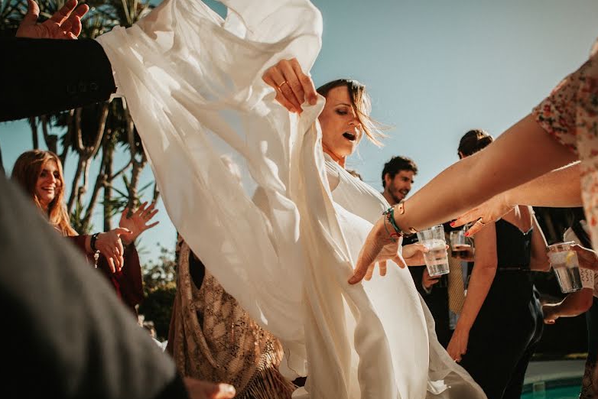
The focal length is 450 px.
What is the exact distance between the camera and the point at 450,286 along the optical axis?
4.24 meters

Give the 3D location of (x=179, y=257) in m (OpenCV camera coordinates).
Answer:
(-0.76, 0.37, 2.91)

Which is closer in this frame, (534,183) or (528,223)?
(534,183)

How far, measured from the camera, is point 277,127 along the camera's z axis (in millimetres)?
1995

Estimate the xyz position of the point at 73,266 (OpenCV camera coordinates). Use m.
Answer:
(-0.29, 0.09, 0.59)

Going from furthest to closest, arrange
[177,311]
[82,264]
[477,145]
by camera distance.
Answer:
[477,145] → [177,311] → [82,264]

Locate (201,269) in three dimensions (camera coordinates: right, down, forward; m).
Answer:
(-0.58, 0.42, 2.74)

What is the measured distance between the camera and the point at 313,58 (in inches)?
75.9

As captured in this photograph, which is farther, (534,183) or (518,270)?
(518,270)

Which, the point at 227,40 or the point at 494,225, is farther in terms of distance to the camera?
the point at 494,225

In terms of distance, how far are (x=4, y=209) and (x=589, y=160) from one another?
3.38 feet

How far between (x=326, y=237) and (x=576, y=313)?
10.3ft

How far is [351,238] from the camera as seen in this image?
1999mm

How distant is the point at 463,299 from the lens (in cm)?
413

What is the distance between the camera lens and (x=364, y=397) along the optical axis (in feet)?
5.21

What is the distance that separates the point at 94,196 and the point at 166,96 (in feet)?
55.0

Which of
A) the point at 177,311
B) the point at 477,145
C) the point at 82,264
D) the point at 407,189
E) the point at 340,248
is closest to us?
the point at 82,264

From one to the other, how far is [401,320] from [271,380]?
2.85 ft

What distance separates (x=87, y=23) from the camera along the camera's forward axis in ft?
50.5

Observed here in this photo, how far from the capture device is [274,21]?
2039 millimetres

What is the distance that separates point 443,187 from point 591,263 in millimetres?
2335

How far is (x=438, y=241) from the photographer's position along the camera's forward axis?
266cm

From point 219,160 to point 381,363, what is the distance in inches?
42.4
